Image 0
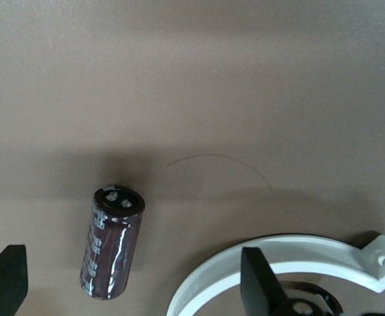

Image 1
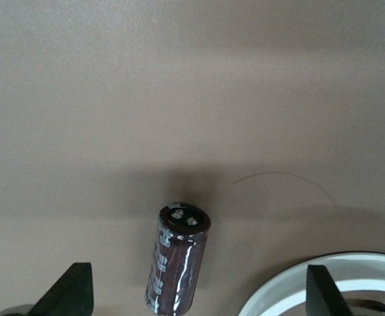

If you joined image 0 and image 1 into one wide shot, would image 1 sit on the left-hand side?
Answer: yes
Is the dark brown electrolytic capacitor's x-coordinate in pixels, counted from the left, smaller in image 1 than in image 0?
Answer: no
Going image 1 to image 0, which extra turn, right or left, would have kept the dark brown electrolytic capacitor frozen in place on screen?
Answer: left
